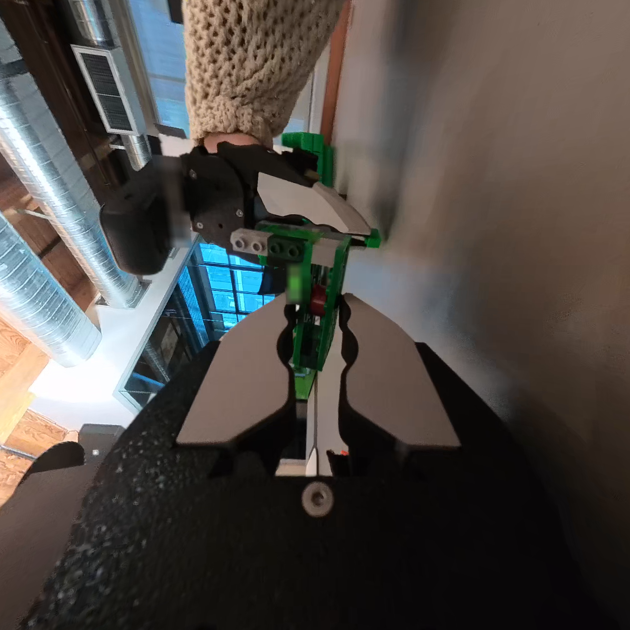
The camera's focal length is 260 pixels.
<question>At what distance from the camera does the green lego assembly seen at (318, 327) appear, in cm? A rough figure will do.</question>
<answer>13 cm</answer>
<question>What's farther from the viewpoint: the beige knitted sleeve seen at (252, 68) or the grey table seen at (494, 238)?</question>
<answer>the beige knitted sleeve</answer>
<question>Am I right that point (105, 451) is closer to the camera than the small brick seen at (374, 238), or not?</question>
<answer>no</answer>
